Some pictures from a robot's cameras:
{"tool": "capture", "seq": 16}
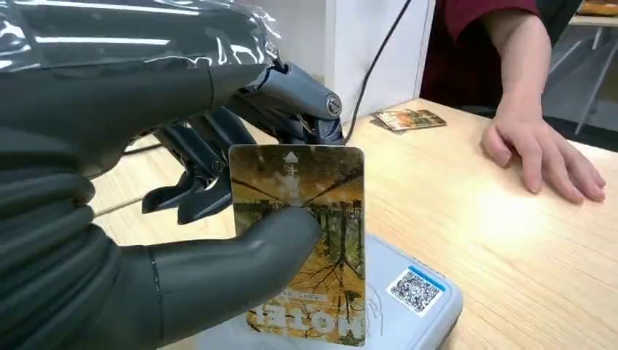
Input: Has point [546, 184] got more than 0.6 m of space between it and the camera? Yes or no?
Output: no
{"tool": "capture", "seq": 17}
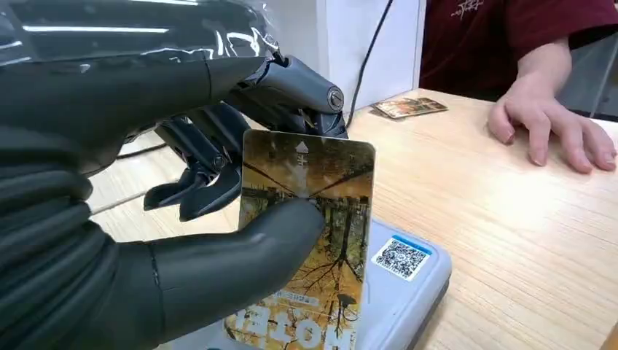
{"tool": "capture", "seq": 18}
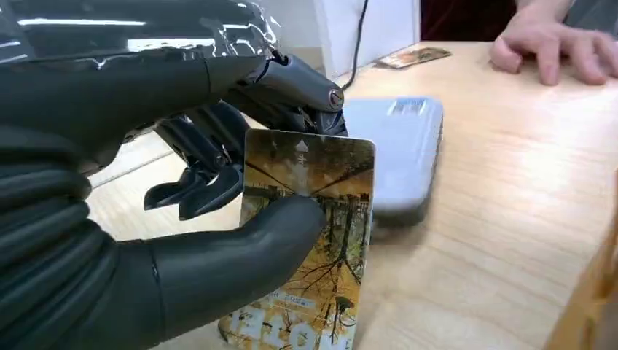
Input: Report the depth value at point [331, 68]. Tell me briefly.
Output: 0.408 m or so.
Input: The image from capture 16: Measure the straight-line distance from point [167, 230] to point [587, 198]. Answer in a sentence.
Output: I get 0.385 m.
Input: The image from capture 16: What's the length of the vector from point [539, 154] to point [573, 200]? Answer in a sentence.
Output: I get 0.051 m.
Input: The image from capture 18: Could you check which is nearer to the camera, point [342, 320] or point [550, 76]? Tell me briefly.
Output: Looks like point [342, 320].
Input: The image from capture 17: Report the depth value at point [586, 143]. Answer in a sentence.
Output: That's 0.283 m.
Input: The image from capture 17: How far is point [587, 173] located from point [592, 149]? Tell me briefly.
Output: Estimated: 0.032 m.
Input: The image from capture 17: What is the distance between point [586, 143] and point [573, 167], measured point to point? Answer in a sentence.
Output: My estimate is 0.038 m.
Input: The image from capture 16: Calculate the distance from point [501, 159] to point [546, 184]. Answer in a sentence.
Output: They're about 0.049 m apart.
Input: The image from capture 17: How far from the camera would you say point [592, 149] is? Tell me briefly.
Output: About 0.275 m from the camera.
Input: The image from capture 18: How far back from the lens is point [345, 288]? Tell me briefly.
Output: About 0.104 m.
